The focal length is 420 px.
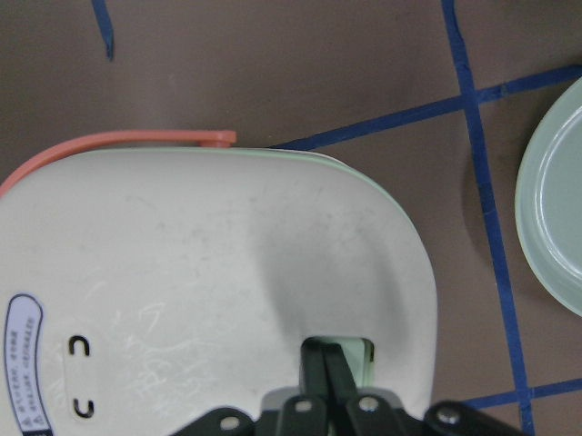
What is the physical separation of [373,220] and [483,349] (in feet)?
0.817

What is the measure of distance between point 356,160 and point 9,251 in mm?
231

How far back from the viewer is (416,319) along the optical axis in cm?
15.4

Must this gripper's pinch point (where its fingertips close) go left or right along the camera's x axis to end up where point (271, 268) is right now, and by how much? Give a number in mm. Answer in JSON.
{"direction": "left", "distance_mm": 20}

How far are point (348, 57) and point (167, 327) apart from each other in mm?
235

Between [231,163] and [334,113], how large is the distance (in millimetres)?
178

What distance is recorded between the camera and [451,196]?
31.9cm

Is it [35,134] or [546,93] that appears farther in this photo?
[35,134]

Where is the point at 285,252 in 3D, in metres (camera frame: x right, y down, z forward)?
(-0.004, 0.013, 0.150)

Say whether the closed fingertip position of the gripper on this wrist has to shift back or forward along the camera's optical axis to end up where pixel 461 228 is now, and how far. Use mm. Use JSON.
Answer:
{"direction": "forward", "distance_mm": 163}

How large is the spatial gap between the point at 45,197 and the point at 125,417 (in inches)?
3.45

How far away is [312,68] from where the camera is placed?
0.310m

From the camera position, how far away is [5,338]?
158 mm

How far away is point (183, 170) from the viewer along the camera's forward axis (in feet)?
0.503

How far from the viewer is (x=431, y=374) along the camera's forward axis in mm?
161

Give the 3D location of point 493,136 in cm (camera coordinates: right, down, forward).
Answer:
(14.5, -5.8, 30.9)

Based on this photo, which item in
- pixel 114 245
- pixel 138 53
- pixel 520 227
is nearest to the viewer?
pixel 114 245

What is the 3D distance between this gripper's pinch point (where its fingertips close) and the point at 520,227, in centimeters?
20.6

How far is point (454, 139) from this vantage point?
1.021 ft

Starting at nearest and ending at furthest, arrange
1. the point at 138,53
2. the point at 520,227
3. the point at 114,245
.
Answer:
the point at 114,245 → the point at 520,227 → the point at 138,53

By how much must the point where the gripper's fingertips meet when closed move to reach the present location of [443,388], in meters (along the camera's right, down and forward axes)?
(0.110, 0.083, 0.187)

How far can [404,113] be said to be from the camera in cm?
31.1

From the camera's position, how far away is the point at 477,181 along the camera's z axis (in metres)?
0.315

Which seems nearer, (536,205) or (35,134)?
(536,205)

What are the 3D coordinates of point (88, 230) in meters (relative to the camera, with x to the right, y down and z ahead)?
(-0.075, 0.005, 0.151)

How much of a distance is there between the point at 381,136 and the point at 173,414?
0.234 m

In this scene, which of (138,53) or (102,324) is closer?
(102,324)
